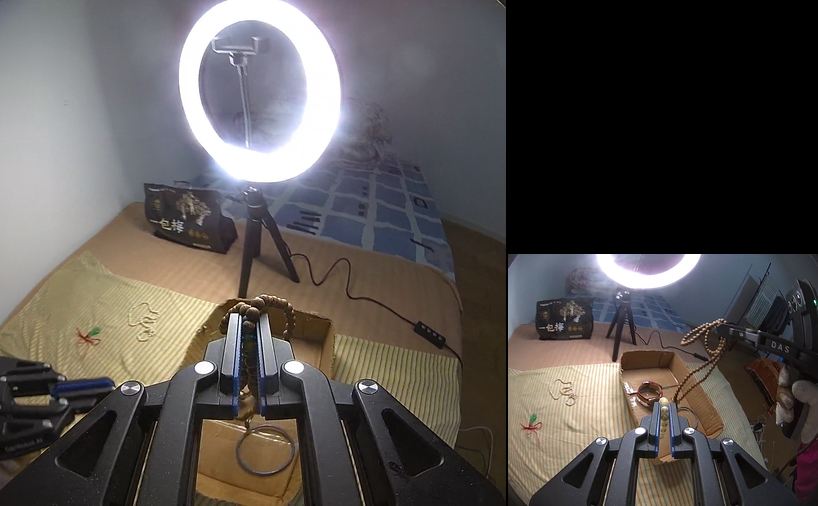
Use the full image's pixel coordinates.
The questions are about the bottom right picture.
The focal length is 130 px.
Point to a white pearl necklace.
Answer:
(562, 391)

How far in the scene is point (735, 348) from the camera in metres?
1.838

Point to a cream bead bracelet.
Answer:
(663, 416)

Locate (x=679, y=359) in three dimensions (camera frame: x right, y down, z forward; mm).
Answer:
(48, -59, 354)

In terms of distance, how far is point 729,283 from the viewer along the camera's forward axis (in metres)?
1.273

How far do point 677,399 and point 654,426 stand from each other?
245mm

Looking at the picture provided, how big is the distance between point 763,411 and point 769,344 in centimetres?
139.5

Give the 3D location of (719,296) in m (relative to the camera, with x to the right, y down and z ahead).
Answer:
(0.867, -1.263, 1.466)

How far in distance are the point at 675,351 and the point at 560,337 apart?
448 mm

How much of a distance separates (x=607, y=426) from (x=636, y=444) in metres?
0.189

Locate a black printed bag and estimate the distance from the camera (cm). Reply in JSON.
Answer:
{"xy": [564, 320], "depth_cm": 28.5}

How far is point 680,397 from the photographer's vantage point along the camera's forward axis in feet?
1.096

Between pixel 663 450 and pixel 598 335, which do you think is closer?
pixel 663 450

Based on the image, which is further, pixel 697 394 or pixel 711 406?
pixel 697 394

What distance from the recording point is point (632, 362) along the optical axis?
326mm

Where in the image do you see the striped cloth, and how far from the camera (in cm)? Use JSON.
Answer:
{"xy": [571, 425], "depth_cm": 19.3}

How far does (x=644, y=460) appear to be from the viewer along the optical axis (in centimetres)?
20.7

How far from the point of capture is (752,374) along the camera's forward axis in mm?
1382

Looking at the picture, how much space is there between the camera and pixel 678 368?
1.186 ft

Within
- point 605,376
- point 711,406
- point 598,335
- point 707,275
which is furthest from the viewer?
point 707,275

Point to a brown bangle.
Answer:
(649, 391)

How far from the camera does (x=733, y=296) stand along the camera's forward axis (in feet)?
4.820

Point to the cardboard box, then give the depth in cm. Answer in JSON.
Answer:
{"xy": [706, 403], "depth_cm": 29.0}
